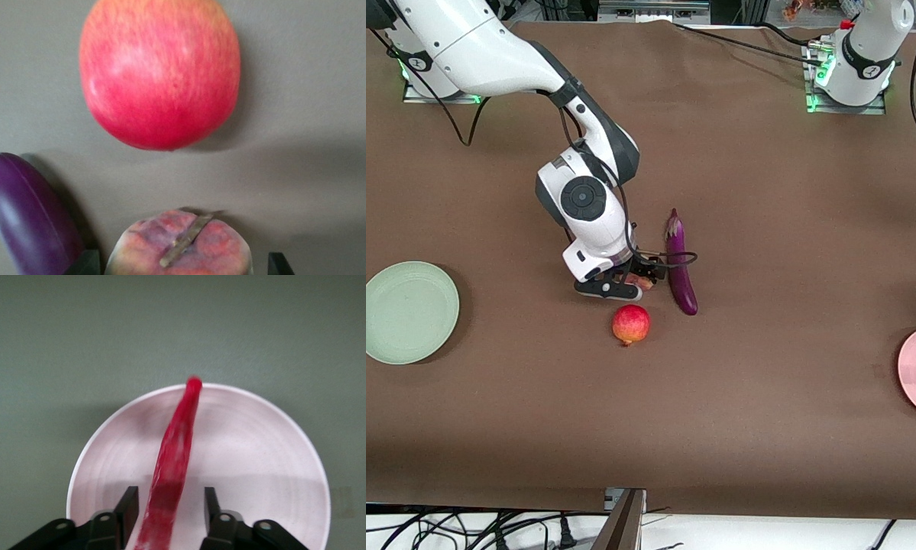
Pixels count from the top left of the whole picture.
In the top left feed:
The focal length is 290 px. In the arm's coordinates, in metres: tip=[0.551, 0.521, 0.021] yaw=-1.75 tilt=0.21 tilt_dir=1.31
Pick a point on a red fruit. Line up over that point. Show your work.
Red fruit: pixel (160, 63)
Spot straight below the gripper: (186, 258)
Gap right in the picture ≈ 0.005 m (measured parallel to the ground, though from here the point appears left of the landing spot)
Gap up in the picture ≈ 0.098 m
Picture right, in the arm's axes = (cos(yaw), sin(yaw)) = (cos(-1.75), sin(-1.75)) = (-0.178, -0.984)
Picture up, in the arm's axes = (-sin(yaw), cos(yaw)) = (0.984, -0.178)
Move = gap right × picture right + gap up × picture up = 0.005 × (-0.178, -0.984) + 0.098 × (0.984, -0.178) = (0.096, -0.022) m
New position = tip + move = (0.551, 0.521) + (0.096, -0.022) = (0.647, 0.499) m
Length of the move = √(0.096² + (-0.022)²) = 0.098 m
Already lined up (within 0.02 m)? 0.098 ≥ 0.02, so no
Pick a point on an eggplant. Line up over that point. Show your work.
Eggplant: pixel (28, 219)
Spot straight below the gripper: (186, 258)
Gap right in the picture ≈ -0.098 m
Gap up in the picture ≈ 0.019 m
Picture right, in the arm's axes = (cos(yaw), sin(yaw)) = (cos(-1.75), sin(-1.75)) = (-0.178, -0.984)
Picture up, in the arm's axes = (-sin(yaw), cos(yaw)) = (0.984, -0.178)
Move = gap right × picture right + gap up × picture up = -0.098 × (-0.178, -0.984) + 0.019 × (0.984, -0.178) = (0.036, 0.093) m
New position = tip + move = (0.551, 0.521) + (0.036, 0.093) = (0.587, 0.614) m
Length of the move = √(0.036² + 0.093²) = 0.100 m
Already lined up (within 0.02 m)? 0.100 ≥ 0.02, so no
